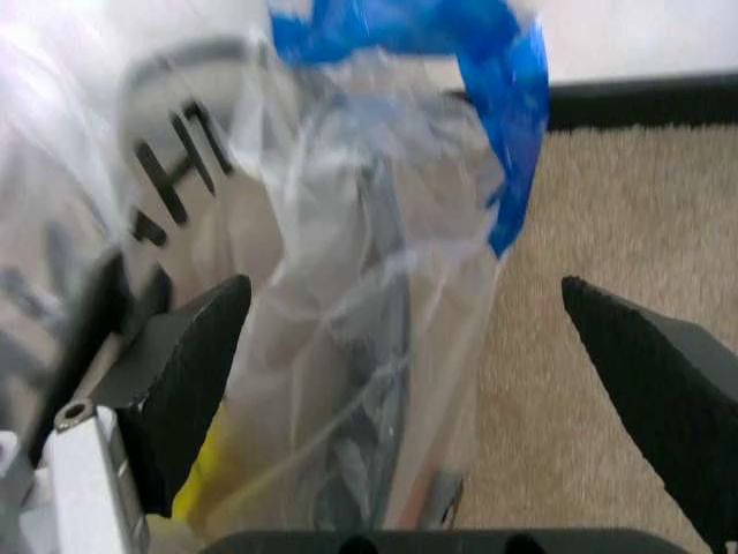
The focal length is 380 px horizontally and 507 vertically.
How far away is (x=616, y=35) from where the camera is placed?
13.31 inches

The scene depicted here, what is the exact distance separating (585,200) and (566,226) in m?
0.031

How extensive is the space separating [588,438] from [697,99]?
27.6 cm

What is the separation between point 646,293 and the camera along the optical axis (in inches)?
13.77

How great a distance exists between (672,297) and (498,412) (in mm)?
180

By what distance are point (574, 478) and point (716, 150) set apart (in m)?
0.293

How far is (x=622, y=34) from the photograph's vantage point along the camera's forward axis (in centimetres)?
33.7

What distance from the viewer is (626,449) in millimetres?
313

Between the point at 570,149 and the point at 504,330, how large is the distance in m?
0.177

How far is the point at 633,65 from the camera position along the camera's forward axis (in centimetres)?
35.7

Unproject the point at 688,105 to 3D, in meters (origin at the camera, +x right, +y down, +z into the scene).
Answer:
(0.326, -0.132, 0.371)

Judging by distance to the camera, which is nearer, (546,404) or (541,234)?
(546,404)

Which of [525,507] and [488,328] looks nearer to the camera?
[525,507]

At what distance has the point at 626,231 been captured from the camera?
1.224 feet

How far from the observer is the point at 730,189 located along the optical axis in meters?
0.361

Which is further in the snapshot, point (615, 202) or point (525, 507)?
point (615, 202)

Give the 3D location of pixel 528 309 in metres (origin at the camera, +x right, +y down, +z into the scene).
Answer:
(0.165, 0.022, 0.376)

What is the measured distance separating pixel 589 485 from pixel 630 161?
0.843 feet

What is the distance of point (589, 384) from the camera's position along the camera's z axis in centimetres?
33.8

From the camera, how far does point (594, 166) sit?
15.84 inches

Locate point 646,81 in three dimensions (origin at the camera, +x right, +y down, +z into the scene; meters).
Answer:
(0.279, -0.148, 0.366)
